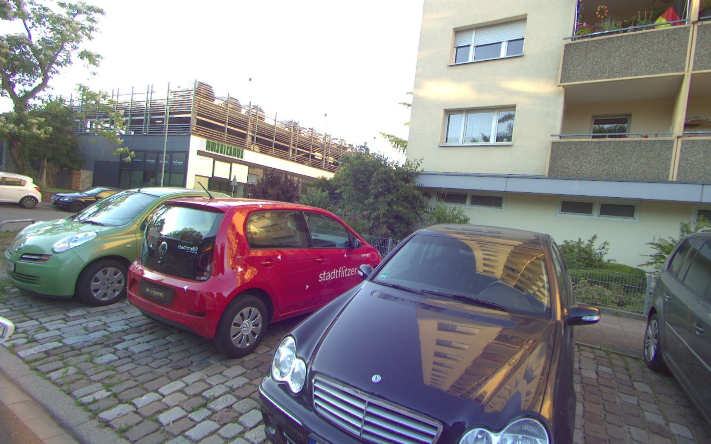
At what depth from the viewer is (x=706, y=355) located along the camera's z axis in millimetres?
2750

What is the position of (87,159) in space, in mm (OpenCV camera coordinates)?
(-25575, -6644, 34611)

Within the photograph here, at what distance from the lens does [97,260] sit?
465 centimetres

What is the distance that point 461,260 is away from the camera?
4.00 metres

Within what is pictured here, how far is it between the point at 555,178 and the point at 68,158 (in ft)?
117

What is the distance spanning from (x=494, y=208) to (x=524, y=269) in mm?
9166

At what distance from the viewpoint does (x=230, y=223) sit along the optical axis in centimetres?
348

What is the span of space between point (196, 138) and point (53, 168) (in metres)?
16.4

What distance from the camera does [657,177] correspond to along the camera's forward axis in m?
9.40

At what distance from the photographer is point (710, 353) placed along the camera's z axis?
8.96 ft

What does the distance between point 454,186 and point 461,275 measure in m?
8.52

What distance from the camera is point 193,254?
3384 millimetres

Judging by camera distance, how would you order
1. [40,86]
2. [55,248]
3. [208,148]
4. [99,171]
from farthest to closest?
[99,171]
[208,148]
[40,86]
[55,248]

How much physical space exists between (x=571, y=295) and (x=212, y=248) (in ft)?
10.6

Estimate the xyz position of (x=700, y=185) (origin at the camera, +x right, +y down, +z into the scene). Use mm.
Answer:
(8176, -1068, 8713)

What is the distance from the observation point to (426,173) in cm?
1333

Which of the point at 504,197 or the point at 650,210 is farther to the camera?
the point at 504,197

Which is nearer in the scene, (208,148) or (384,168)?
(384,168)

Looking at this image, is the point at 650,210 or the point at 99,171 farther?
the point at 99,171

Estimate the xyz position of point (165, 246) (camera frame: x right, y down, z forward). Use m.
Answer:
(-1.85, 0.13, 3.53)

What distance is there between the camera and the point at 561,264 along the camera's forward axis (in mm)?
3195

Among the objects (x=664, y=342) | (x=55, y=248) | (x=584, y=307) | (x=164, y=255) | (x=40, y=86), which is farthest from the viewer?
(x=40, y=86)

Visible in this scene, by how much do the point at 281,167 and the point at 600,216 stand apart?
29061 mm
